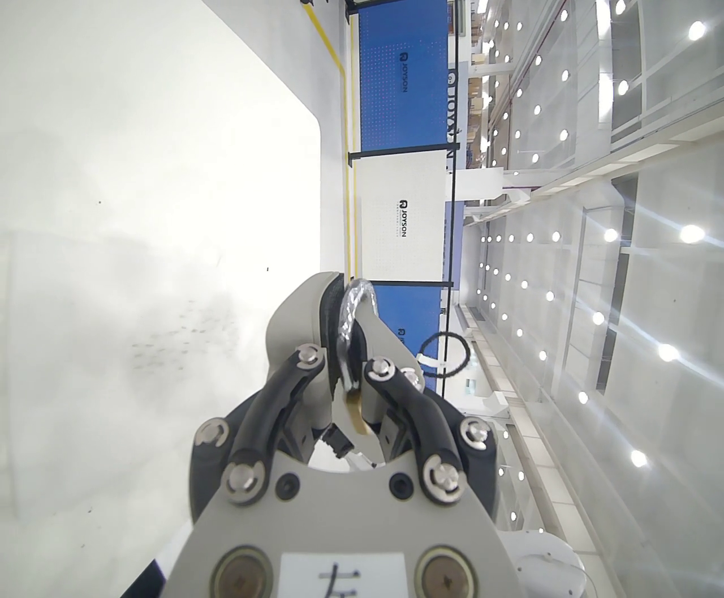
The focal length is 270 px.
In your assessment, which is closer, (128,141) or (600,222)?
(128,141)

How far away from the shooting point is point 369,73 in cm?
272.4

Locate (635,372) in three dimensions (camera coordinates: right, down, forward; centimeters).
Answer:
(390.1, 101.9, 344.9)

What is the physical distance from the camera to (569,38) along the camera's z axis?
371.9cm

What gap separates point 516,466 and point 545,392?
62.63 inches

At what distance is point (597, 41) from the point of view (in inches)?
127.66

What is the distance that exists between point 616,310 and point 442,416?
5347 millimetres

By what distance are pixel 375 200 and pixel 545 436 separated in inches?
216.52

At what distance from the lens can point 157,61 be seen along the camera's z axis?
0.752ft

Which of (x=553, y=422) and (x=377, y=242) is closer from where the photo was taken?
(x=377, y=242)

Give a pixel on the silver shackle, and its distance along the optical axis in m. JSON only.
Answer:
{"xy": [349, 314], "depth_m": 0.114}

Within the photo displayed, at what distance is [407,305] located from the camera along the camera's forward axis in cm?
316.4

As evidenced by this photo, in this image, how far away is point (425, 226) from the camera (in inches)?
114.24

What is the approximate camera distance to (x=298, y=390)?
8.4 centimetres

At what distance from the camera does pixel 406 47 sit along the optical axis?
2.562 metres

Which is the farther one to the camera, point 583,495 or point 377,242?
point 583,495

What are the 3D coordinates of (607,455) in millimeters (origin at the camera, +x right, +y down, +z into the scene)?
(3859, 2364, 3762)

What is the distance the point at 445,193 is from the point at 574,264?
11.137 ft
